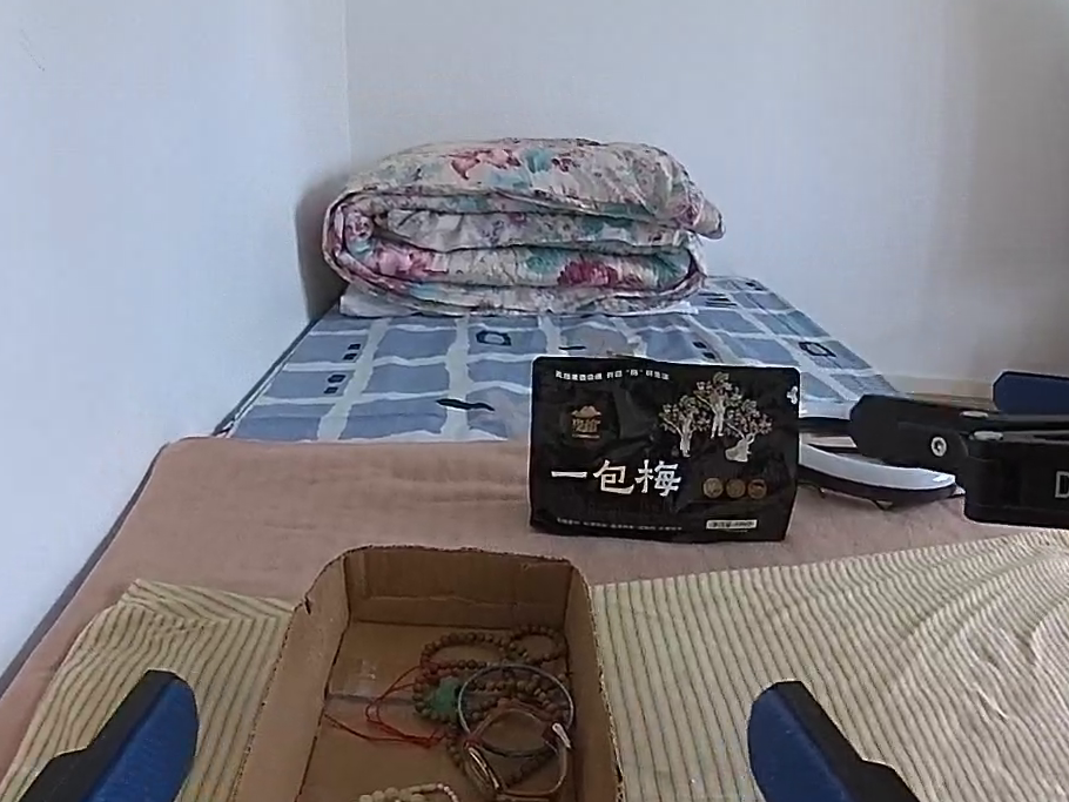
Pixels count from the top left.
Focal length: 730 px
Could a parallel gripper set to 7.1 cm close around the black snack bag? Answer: no
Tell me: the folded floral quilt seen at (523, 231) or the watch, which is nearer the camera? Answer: watch
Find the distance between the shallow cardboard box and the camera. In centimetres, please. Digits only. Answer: 36.3
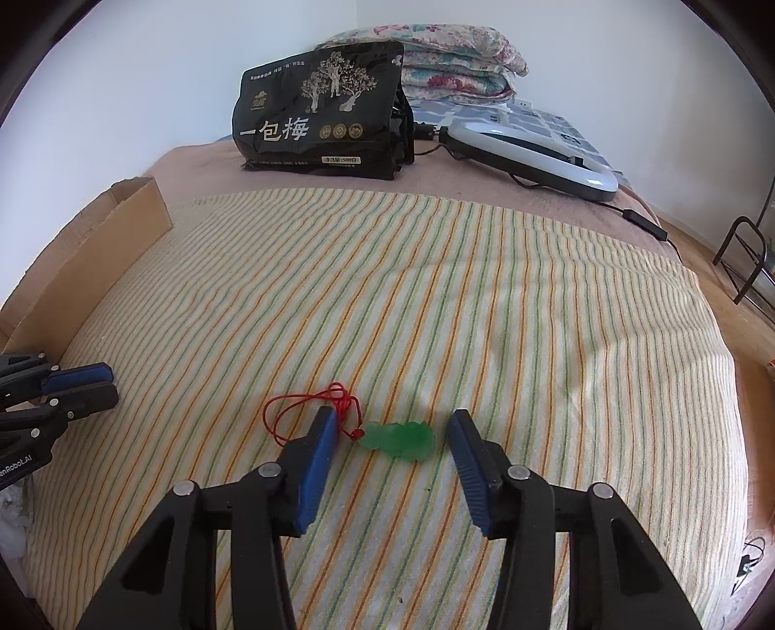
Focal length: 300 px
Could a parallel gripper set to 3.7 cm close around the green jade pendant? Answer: yes
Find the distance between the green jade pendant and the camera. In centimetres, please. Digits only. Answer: 11.6
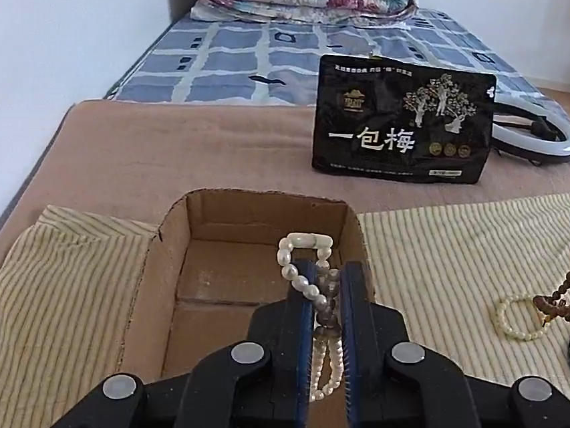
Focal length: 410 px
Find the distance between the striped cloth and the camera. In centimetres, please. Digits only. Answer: 44.8
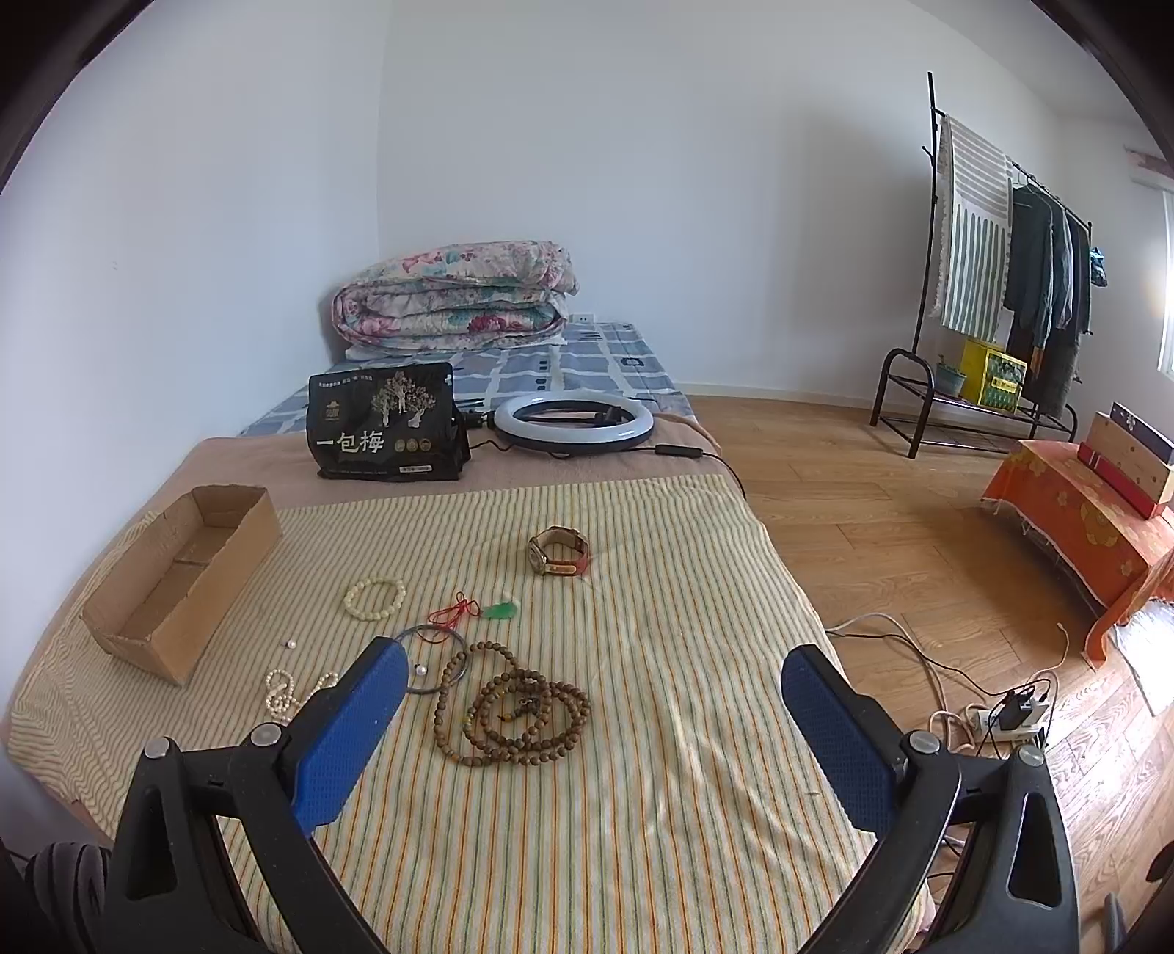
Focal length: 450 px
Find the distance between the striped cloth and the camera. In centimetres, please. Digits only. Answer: 34.5
